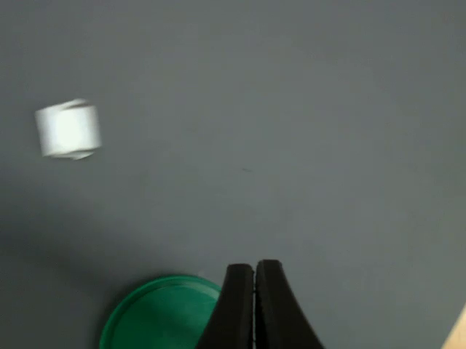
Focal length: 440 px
width (the white terminal @ (x=68, y=129))	32 mm
